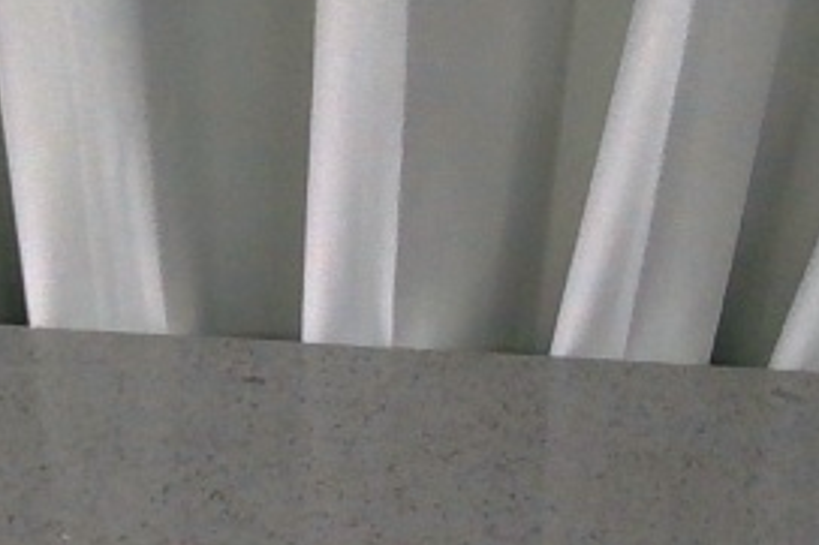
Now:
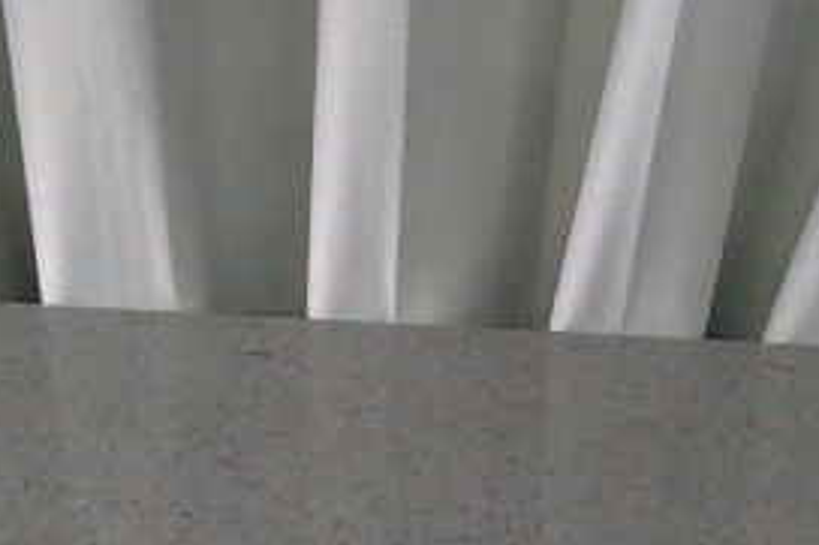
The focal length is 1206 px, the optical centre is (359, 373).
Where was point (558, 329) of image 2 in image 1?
[560, 355]
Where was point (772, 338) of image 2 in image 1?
[779, 365]
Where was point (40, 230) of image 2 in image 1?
[27, 251]
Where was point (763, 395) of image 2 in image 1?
[770, 426]
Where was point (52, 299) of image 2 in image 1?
[40, 321]
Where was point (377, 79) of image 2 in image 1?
[375, 100]
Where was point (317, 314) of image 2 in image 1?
[312, 338]
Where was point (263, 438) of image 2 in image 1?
[256, 470]
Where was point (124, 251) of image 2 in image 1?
[114, 272]
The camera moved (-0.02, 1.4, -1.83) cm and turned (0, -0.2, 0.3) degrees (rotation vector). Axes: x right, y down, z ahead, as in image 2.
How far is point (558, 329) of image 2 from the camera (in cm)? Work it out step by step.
In image 1: (560, 355)
Lens distortion: small
Without the rotation = (560, 355) rotated by (0, 0.2, -0.3) degrees = (564, 354)
Shift in y = 354 - 329 = 25 px
Pixels from centre = 354 - 373 = -19 px
Depth = (focal length · move down - pixels from centre · move ahead) / shift = (1206 · 1.4 - (-19) · (-1.83)) / 25 = (1688.4 - 34.77) / 25 = 1653.63 / 25 = 66.1 cm
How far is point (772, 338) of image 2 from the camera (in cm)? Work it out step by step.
In image 1: (779, 365)
Lens distortion: small
Without the rotation = (779, 365) rotated by (0, 0.2, -0.3) degrees = (784, 363)
Shift in y = 363 - 338 = 25 px
Pixels from centre = 363 - 373 = -10 px
Depth = (focal length · move down - pixels from centre · move ahead) / shift = (1206 · 1.4 - (-10) · (-1.83)) / 25 = (1688.4 - 18.3) / 25 = 1670.1 / 25 = 66.8 cm
